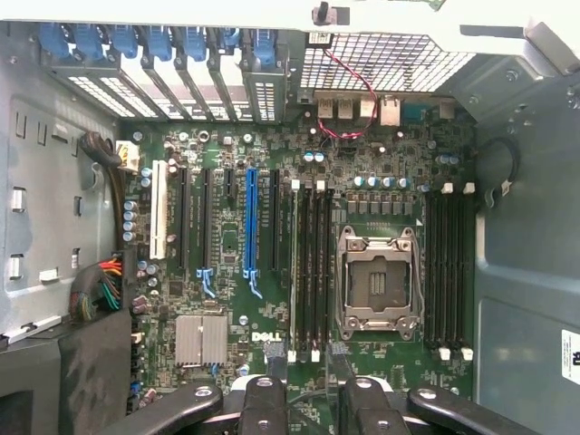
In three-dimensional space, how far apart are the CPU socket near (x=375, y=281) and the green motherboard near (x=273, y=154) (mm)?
149 mm
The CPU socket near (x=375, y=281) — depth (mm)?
324 mm
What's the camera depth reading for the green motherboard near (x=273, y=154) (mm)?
327 mm
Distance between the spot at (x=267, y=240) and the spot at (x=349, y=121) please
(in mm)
130 mm
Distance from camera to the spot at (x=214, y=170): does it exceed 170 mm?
yes
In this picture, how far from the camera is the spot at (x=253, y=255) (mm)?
316 mm
